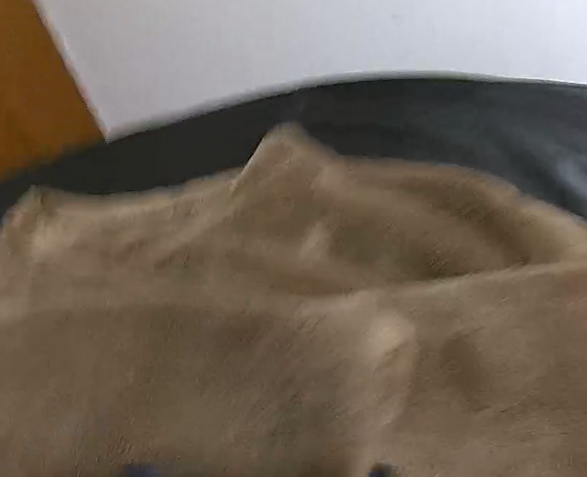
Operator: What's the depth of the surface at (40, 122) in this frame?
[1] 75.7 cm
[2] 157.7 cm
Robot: [2] 157.7 cm
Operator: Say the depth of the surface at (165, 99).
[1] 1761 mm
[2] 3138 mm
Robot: [1] 1761 mm
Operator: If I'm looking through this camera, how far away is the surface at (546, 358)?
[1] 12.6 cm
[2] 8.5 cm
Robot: [1] 12.6 cm
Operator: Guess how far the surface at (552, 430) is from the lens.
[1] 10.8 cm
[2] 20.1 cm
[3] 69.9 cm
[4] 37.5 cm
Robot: [1] 10.8 cm
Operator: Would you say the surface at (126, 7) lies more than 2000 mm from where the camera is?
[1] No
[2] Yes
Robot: [1] No
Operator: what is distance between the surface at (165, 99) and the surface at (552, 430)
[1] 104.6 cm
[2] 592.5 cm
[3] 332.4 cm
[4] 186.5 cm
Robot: [4] 186.5 cm
